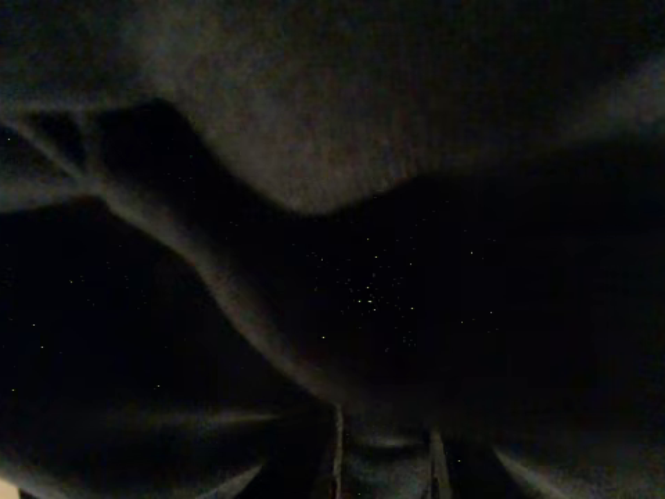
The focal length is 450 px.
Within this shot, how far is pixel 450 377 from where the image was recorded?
0.096 m

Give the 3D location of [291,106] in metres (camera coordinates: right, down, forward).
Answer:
(-0.008, -0.028, 0.088)

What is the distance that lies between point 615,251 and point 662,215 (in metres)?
0.012

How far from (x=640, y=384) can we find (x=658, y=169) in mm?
47

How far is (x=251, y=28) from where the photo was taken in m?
0.081

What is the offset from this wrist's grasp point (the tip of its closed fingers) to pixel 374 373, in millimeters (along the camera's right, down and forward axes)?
(2, -7, 3)

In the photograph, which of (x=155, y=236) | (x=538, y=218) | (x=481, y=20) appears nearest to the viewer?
(x=481, y=20)

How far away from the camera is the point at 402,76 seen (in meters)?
0.080

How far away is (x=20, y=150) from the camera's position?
10.7cm

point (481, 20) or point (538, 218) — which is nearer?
point (481, 20)

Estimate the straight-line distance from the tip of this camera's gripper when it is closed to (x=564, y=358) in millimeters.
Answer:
45

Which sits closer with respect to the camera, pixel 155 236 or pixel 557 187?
pixel 557 187

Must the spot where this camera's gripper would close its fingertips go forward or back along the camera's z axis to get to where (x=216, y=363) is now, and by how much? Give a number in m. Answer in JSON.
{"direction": "forward", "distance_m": 0.027}

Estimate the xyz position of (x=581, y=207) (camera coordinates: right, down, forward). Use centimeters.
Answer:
(5.3, -0.9, 9.1)

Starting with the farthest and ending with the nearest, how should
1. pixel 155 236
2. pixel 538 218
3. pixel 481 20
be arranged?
pixel 155 236 > pixel 538 218 > pixel 481 20

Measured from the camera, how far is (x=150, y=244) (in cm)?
11.8

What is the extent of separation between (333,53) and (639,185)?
67mm

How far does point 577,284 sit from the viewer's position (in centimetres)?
9.4

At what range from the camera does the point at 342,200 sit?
0.323ft

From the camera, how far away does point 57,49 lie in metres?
0.093

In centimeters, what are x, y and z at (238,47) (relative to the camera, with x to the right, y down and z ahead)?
(-1.7, -3.7, 8.4)

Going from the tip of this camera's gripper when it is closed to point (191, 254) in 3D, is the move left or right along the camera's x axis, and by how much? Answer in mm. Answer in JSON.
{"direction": "left", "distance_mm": 41}

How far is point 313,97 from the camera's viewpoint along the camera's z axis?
0.086 meters

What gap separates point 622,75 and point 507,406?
0.069 metres

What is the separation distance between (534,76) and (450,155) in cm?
2.1

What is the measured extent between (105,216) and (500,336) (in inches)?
3.89
